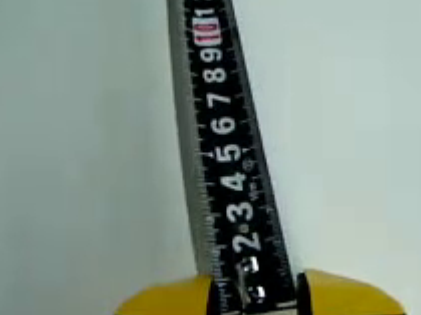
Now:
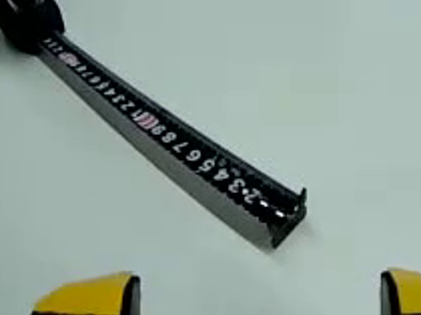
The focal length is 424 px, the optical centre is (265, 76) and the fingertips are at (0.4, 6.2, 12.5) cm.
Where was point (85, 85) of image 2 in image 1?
out of view
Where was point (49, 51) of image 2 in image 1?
out of view
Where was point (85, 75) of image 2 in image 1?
out of view
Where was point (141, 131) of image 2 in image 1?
[189, 41]
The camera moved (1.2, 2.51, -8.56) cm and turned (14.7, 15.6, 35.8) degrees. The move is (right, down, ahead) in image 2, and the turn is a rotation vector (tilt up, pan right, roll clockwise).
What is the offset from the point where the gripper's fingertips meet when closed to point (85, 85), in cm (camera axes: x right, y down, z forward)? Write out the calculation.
In image 1: out of view, so can't triangulate
Estimated depth ≈ 26.3 cm
Right of the camera ≈ -12.0 cm
Down from the camera ≈ 0.5 cm
From the fingertips = (right, down, depth) − fingertips = (-12.0, 0.5, 26.3) − (0.4, 6.2, 12.5) = (-12.4, -5.7, 13.8) cm
Would closing now pinch that exact spot? no
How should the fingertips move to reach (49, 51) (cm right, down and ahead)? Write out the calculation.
In image 1: out of view, so can't triangulate
Estimated depth ≈ 29.6 cm
Right of the camera ≈ -16.7 cm
Down from the camera ≈ -2.0 cm
From the fingertips = (right, down, depth) − fingertips = (-16.7, -2.0, 29.6) − (0.4, 6.2, 12.5) = (-17.1, -8.2, 17.1) cm
Would closing now pinch that exact spot? no
